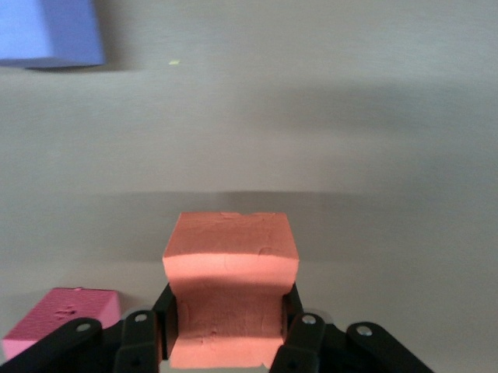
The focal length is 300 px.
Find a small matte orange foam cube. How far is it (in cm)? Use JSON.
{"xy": [230, 262], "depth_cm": 13.2}
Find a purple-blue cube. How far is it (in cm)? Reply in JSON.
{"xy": [43, 33], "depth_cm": 15.2}
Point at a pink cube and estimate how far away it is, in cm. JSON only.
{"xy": [63, 305], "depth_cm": 25.5}
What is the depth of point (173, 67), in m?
0.210
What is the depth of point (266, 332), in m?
0.139
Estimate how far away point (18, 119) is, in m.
0.223
